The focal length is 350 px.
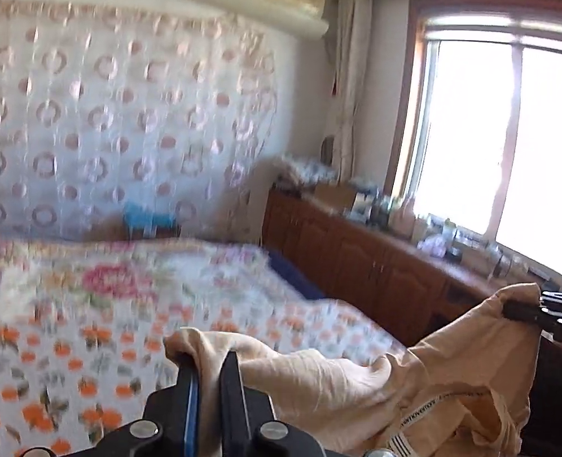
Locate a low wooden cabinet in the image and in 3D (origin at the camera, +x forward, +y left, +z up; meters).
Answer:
(360, 259), at (1.888, -0.438, -0.159)

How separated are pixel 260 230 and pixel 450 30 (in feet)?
6.607

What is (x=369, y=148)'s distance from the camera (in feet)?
7.776

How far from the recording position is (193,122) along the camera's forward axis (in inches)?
82.96

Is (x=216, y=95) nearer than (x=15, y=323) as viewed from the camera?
No

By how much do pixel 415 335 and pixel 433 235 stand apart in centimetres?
58.9

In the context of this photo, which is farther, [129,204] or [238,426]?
[129,204]

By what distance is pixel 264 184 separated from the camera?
2519mm

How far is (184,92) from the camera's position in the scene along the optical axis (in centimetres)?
201.8

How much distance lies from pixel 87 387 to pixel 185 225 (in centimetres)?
199.5

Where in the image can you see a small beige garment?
[337, 395]

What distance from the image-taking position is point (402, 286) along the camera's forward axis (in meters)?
1.650

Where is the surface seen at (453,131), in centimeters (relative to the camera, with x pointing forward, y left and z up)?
(196.7, -111.0, 62.9)

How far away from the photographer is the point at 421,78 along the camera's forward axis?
206.5 cm

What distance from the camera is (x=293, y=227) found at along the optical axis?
2.349 metres

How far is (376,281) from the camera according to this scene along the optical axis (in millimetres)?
1787

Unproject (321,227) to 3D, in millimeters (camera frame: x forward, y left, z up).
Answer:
(2151, -249, 7)

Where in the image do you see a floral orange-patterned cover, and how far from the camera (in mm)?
(117, 326), 445 mm

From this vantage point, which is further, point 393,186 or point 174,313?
point 393,186

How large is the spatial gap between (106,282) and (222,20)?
6.034 ft
